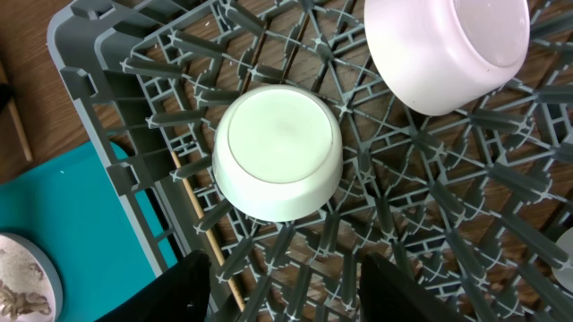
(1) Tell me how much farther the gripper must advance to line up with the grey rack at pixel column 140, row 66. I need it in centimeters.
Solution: 19.9
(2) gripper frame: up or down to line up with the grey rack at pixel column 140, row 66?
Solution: up
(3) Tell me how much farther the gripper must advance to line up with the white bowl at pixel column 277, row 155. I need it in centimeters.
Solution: 12.8
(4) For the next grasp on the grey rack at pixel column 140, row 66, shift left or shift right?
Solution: left
